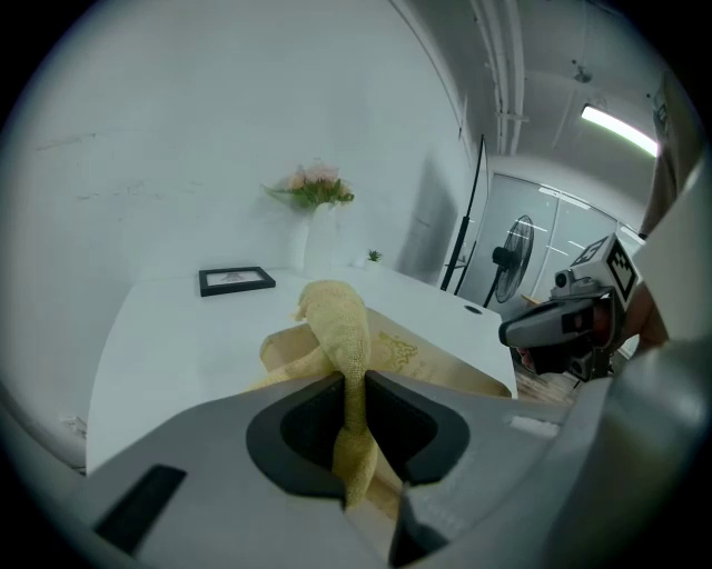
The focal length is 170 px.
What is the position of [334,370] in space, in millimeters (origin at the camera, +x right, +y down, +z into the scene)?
(-13, 56, 103)

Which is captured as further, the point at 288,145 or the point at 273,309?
the point at 288,145

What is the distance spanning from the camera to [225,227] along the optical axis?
0.324m

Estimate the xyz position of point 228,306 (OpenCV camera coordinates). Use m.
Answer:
(-0.217, 0.035, 0.250)

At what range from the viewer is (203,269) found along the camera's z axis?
0.317m

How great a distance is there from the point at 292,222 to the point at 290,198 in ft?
0.225

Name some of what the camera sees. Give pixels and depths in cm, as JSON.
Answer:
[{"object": "cloth", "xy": [333, 316], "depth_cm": 11.7}]

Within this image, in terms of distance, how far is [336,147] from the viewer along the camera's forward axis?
440mm

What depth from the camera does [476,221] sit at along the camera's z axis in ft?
6.333

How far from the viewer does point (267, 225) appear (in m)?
0.400

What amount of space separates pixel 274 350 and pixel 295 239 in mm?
400

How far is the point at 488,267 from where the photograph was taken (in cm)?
214.7

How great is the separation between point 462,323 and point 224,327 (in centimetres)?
51.0

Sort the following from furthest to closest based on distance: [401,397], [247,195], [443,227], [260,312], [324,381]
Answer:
[443,227] > [247,195] > [260,312] > [324,381] > [401,397]

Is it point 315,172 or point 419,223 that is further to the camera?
point 419,223

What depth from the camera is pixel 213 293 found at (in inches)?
10.30

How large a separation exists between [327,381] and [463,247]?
1.169 metres

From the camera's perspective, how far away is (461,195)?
67.42 inches
